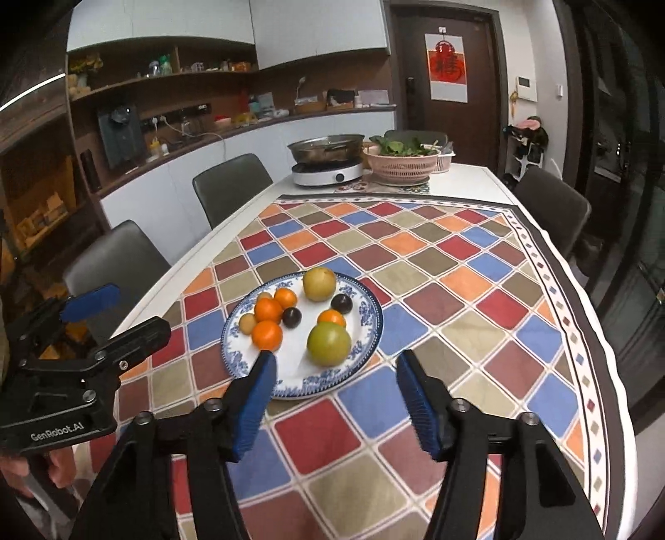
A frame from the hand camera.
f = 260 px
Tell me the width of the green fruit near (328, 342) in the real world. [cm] It measures about 4.8cm.
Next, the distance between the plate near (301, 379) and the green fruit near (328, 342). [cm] Close to 5.5cm.
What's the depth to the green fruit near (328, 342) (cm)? 26.3cm.
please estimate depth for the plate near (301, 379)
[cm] 26.9cm, roughly.
